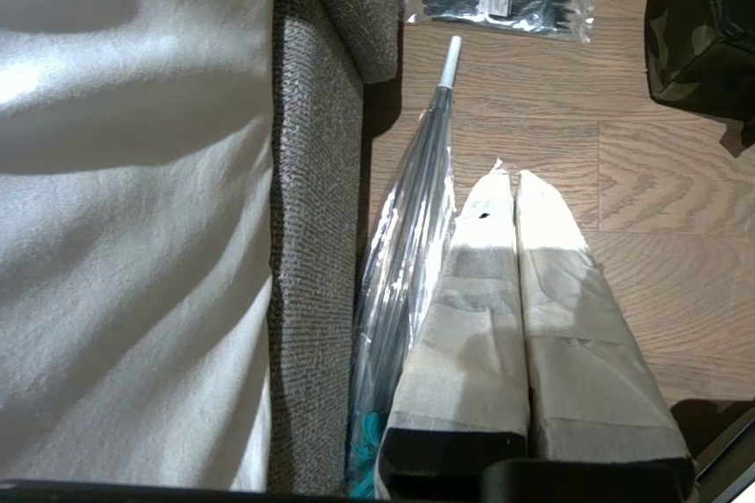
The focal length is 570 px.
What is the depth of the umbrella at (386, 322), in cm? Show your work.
Actual size ≈ 43.2 cm
Edges: (345, 472), (453, 84)
Apparent size = √((453 - 345)² + (472 - 84)²) = 403 px
Depth = focal length · actual size / apparent size = 570 · 43.2 / 403 = 61.1 cm
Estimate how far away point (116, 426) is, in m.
0.187
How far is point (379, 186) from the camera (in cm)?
66.9
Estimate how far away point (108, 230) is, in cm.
17.8
